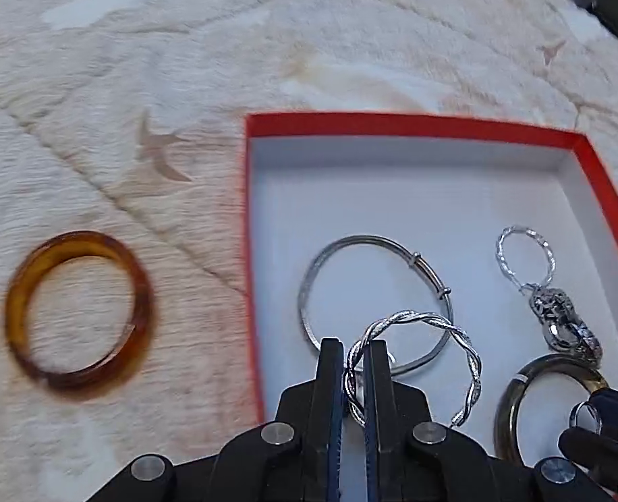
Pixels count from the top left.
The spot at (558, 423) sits 7 in from the camera.
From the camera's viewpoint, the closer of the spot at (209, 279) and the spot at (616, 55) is the spot at (209, 279).
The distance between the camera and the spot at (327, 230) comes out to 8 in.
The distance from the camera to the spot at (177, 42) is 11 in.
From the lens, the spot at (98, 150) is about 8 in away.
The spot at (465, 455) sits 3 in from the camera.
